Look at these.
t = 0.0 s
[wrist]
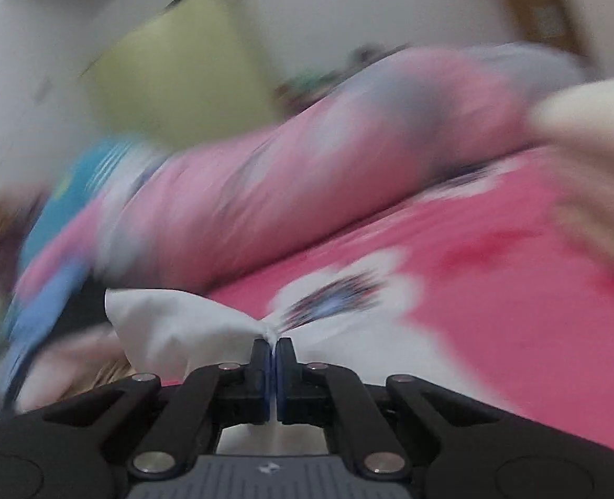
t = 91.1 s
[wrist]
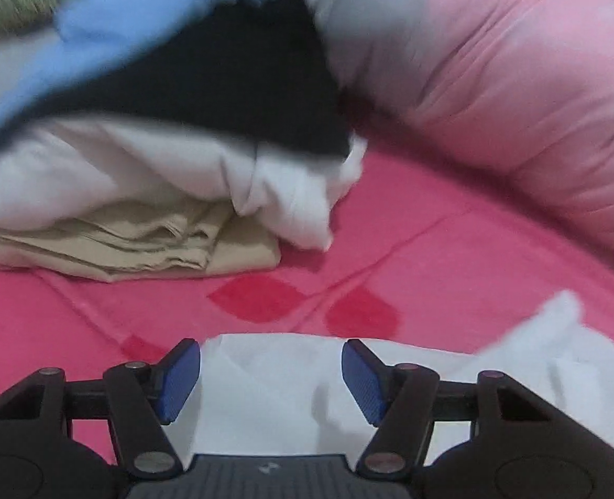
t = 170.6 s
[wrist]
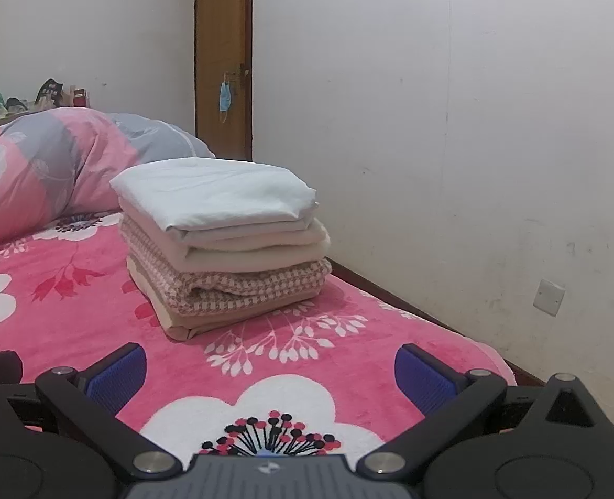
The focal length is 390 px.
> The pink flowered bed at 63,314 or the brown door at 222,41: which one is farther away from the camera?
the brown door
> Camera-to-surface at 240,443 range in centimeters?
approx. 31.6cm
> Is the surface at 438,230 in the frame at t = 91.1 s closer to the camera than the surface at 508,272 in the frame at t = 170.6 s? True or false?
true
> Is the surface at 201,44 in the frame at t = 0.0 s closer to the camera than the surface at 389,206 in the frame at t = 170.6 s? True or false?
false
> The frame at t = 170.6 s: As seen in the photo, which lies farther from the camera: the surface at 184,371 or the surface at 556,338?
the surface at 556,338
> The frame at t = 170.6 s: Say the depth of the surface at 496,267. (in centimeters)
approx. 110.5cm
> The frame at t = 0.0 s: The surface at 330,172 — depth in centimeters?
approx. 68.4cm
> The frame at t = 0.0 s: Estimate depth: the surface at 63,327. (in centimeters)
approx. 51.7cm
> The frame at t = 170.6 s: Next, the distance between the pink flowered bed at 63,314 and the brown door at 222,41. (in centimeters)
approx. 213.5cm
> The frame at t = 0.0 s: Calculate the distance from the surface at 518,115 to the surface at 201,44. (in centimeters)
approx. 193.4cm
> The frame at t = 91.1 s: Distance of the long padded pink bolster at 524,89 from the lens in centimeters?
approx. 24.1cm
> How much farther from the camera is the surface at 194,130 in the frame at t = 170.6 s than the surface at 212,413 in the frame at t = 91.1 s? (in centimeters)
255.3cm
